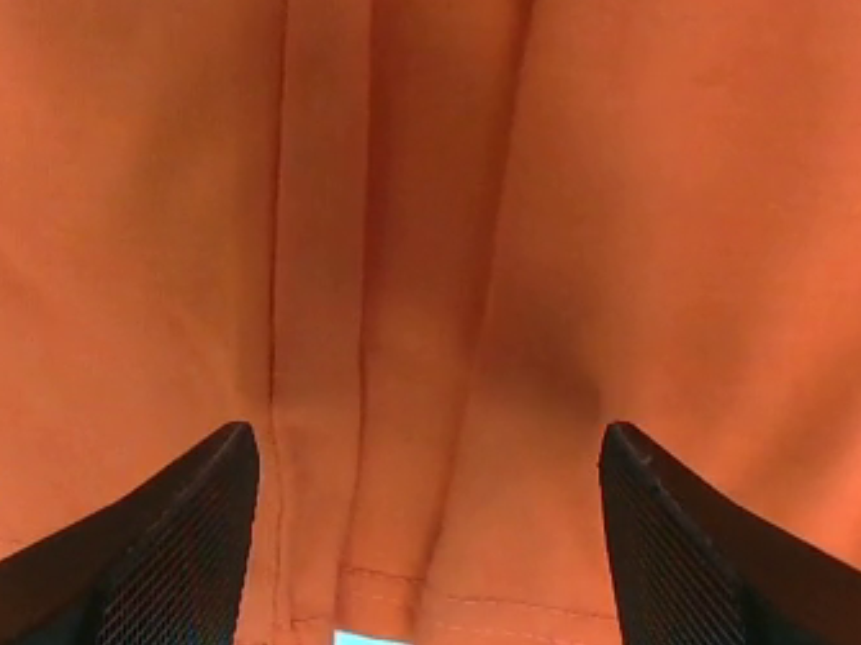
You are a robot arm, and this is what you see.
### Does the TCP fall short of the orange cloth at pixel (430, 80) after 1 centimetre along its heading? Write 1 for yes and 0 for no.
1

